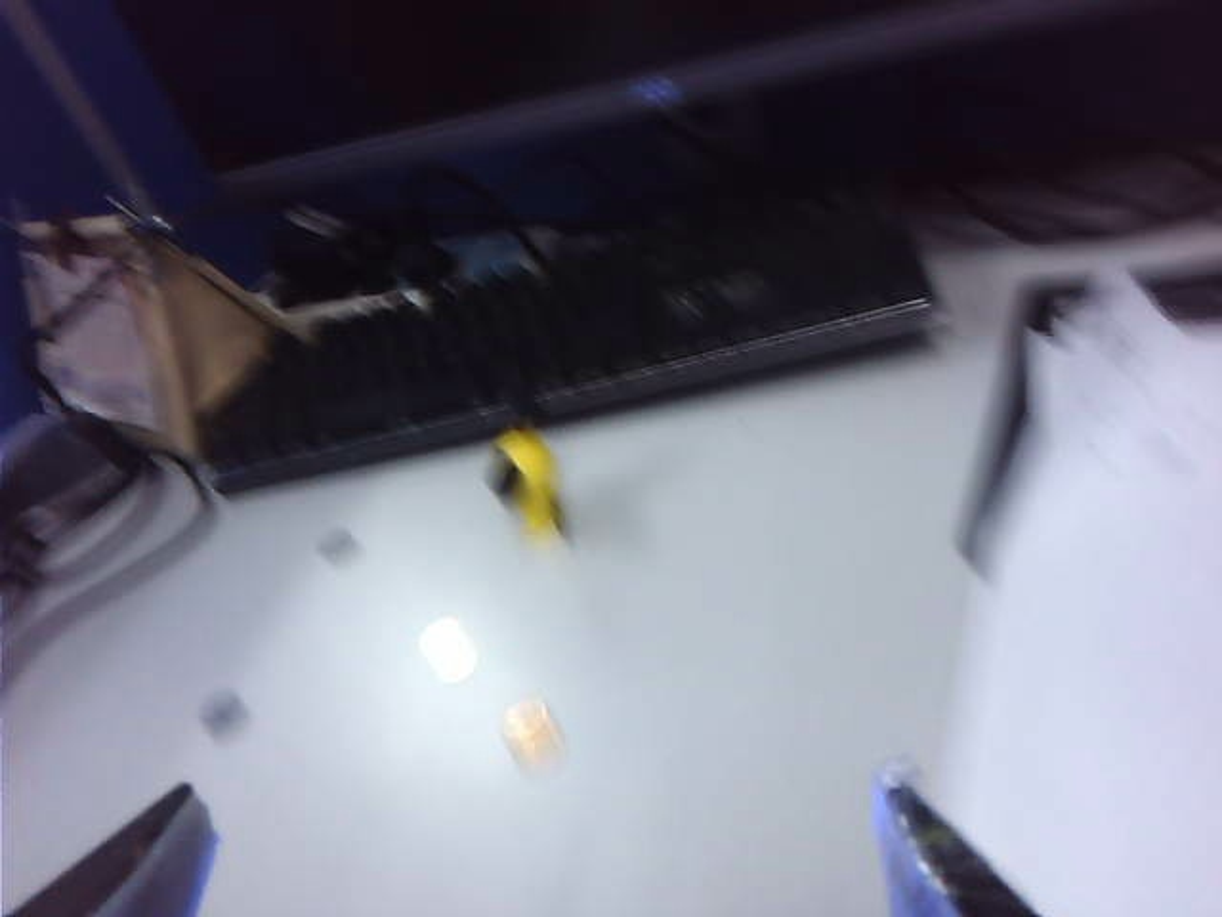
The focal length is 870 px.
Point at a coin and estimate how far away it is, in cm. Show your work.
Position in the image: (533, 734)
Edges: (506, 746), (556, 721)
Size in pixels = sqrt((556 - 506)^2 + (746 - 721)^2) = 56 px
Actual size: about 2.1 cm
Depth = focal length * actual size / size in pixels = 870 * 2.1 / 56 = 32.6 cm
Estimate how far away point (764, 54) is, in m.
0.414
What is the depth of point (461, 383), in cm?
48.1
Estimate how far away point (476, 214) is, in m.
0.627
